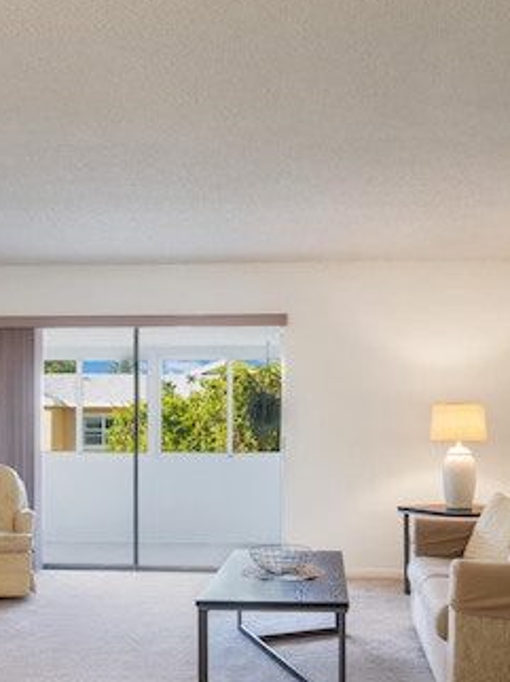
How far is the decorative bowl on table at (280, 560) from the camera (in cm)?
359.5
